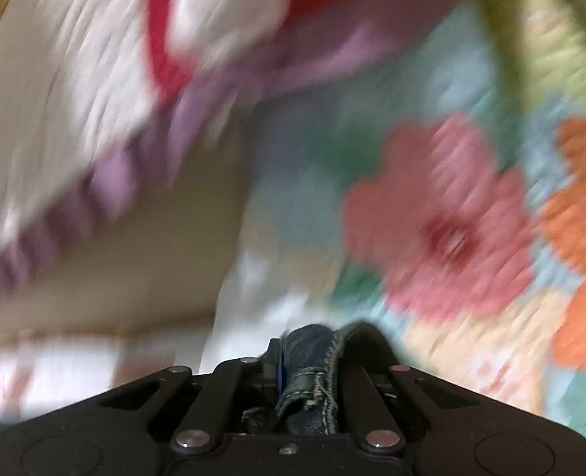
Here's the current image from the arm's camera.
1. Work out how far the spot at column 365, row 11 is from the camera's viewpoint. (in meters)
about 0.141m
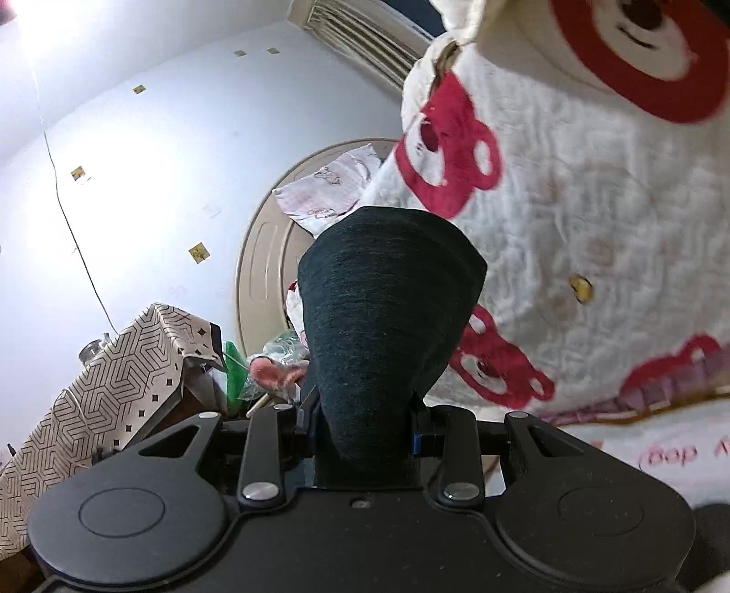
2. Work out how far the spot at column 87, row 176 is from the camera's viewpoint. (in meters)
about 1.219m
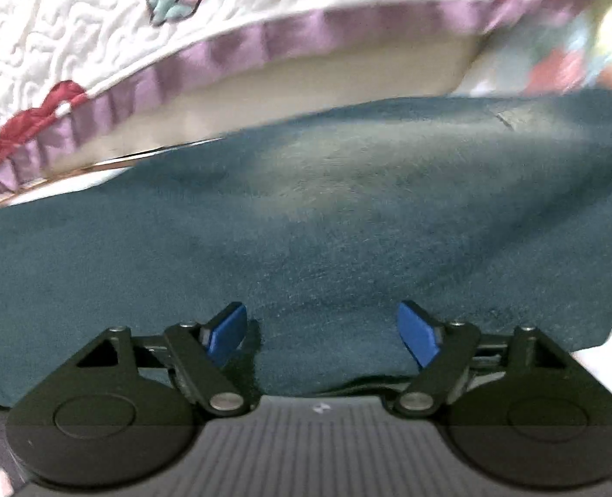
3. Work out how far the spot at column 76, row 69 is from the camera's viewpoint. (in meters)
about 0.240m
